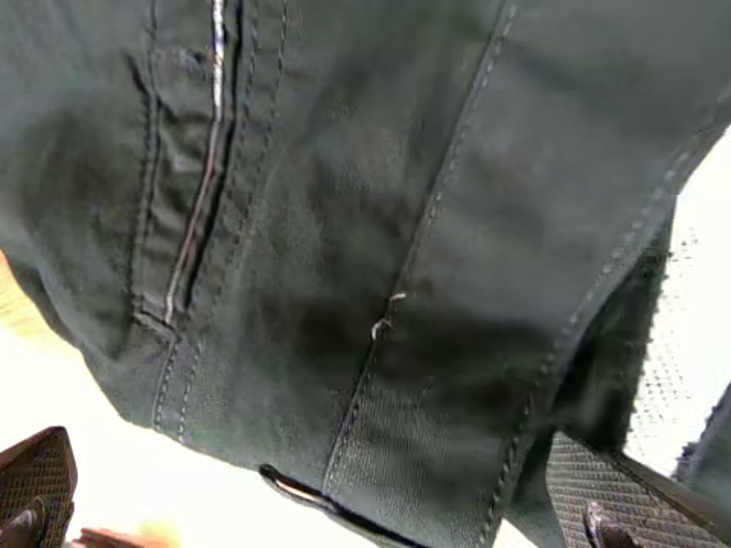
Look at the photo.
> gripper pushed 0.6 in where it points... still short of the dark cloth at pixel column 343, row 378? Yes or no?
yes
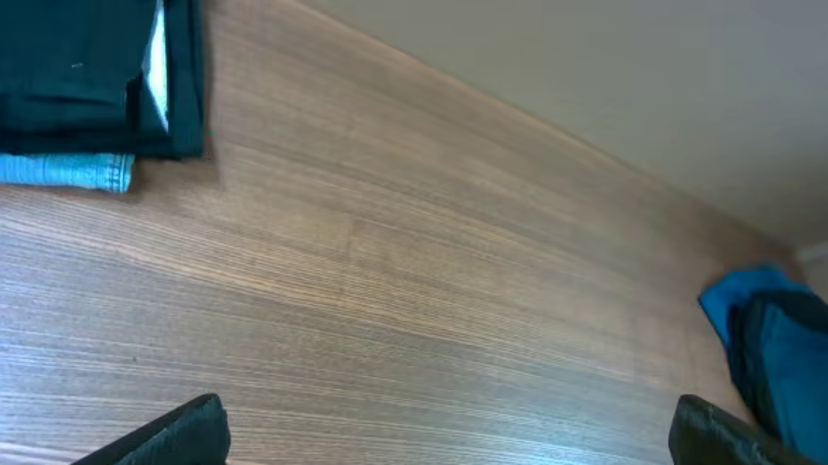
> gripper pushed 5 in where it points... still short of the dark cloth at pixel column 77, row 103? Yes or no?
yes
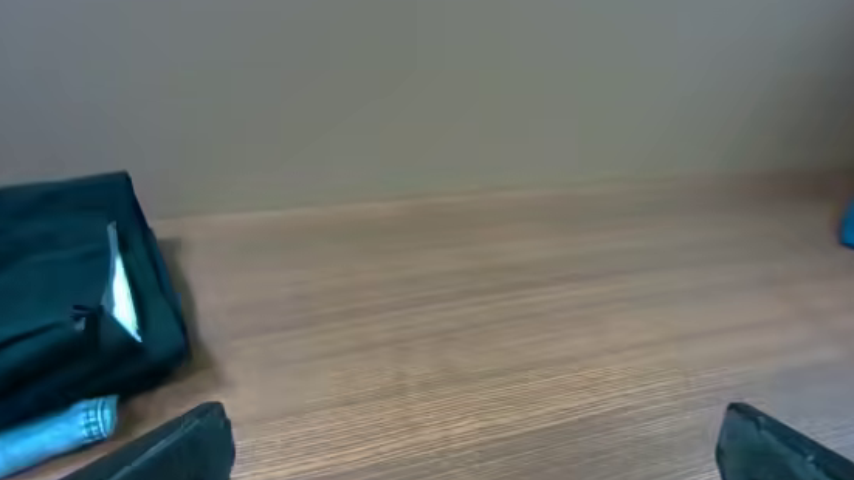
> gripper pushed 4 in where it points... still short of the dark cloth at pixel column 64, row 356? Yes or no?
yes
